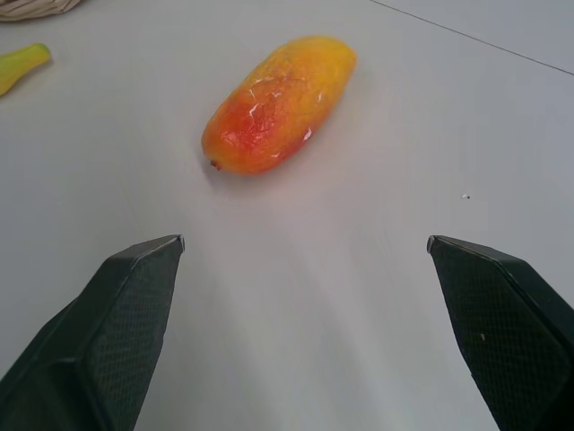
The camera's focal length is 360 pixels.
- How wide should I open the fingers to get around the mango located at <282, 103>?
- 53 millimeters
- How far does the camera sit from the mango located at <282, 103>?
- 203 millimeters
